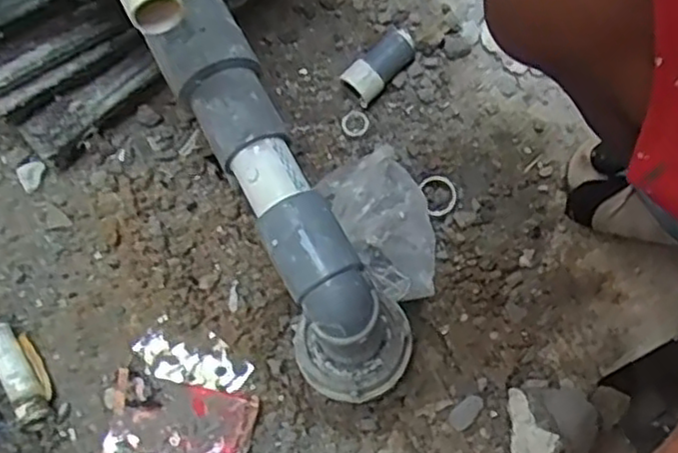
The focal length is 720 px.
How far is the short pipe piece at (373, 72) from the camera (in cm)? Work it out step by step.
Edges: (352, 92), (411, 36)
Actual size ≈ 7.1 cm
Size in the image = √((411 − 352)² + (92 − 36)²) = 81 px
Distance from the camera = focal length × actual size / size in the image = 720 × 7.1 / 81 = 63.1 cm
